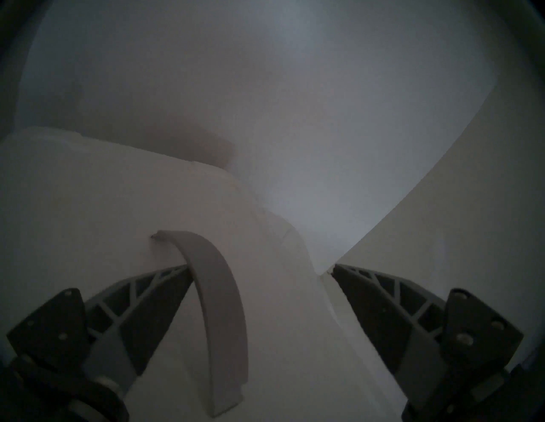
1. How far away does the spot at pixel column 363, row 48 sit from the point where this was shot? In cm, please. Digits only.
33.1
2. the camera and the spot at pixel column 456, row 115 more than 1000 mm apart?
No
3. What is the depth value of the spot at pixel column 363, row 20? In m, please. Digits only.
0.300
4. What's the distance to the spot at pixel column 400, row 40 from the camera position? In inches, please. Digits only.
12.7
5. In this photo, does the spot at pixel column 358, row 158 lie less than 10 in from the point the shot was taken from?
No
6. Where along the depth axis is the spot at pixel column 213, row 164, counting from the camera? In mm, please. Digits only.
433
